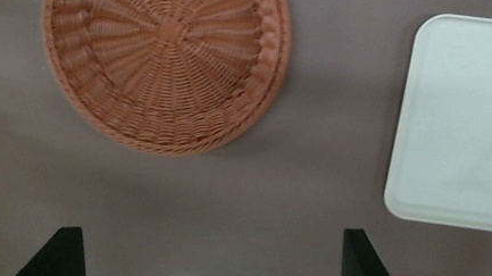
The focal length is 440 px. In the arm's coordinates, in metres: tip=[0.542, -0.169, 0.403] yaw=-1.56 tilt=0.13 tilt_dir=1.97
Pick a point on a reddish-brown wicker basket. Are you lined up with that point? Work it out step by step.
Reddish-brown wicker basket: pixel (167, 25)
Going straight down, the gripper lands at: (274, 73)
Gap right in the picture ≈ -0.134 m
Gap up in the picture ≈ 0.052 m
Picture right, in the arm's axes = (cos(yaw), sin(yaw)) = (cos(-1.56), sin(-1.56)) = (0.011, -1.000)
Picture up, in the arm's axes = (-sin(yaw), cos(yaw)) = (1.000, 0.011)
Move = gap right × picture right + gap up × picture up = -0.134 × (0.011, -1.000) + 0.052 × (1.000, 0.011) = (0.051, 0.135) m
New position = tip + move = (0.542, -0.169) + (0.051, 0.135) = (0.593, -0.034) m
Distance to move = √(0.051² + 0.135²) = 0.144 m
Lined up (within 0.02 m)? 0.144 ≥ 0.02, so no
